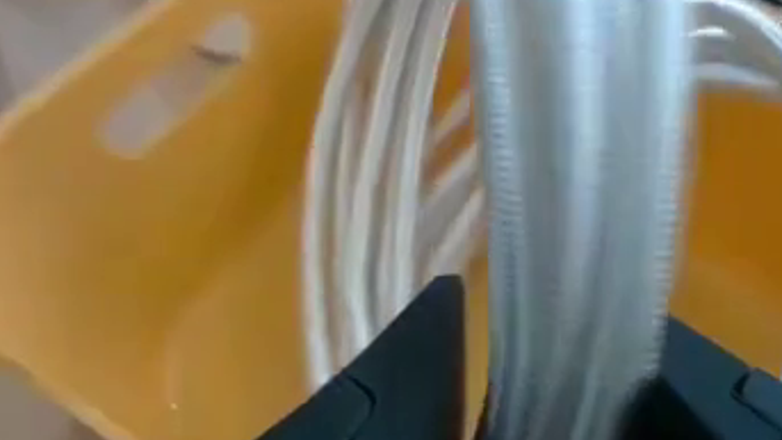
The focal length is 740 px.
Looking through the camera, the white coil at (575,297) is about 73 mm away.
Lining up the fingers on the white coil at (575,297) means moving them 0 mm right and 21 mm up.
